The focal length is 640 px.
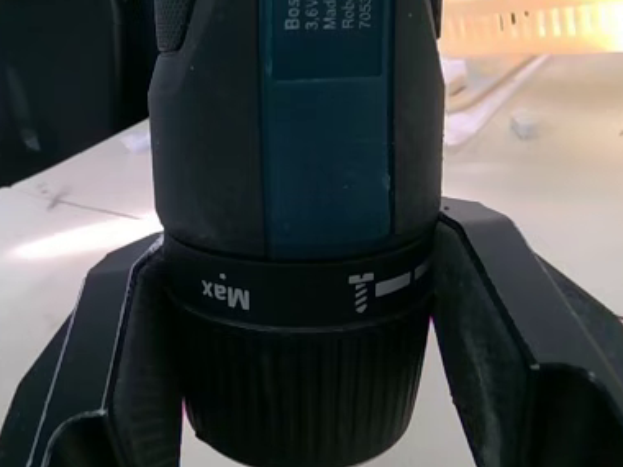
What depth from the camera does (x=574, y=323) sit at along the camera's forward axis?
0.07 m

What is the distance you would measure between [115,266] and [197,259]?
0.01 meters

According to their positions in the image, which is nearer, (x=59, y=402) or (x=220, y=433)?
(x=59, y=402)

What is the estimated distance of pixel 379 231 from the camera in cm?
7.5

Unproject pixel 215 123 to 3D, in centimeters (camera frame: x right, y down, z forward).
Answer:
(-1.1, -1.2, 7.0)

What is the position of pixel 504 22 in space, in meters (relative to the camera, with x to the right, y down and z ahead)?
(0.121, -0.135, 0.417)

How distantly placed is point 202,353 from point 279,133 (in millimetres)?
31

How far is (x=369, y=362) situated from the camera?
0.08m

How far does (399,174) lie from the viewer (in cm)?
7.5

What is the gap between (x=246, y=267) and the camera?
75 mm

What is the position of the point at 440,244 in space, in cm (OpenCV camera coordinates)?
(1.6, 0.1, 8.4)

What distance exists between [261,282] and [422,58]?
0.102ft

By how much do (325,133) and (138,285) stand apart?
0.03 meters

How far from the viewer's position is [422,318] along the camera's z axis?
0.09 metres

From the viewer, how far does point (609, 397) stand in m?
0.06

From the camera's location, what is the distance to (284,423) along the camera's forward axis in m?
0.08

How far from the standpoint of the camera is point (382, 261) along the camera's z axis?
0.253 feet
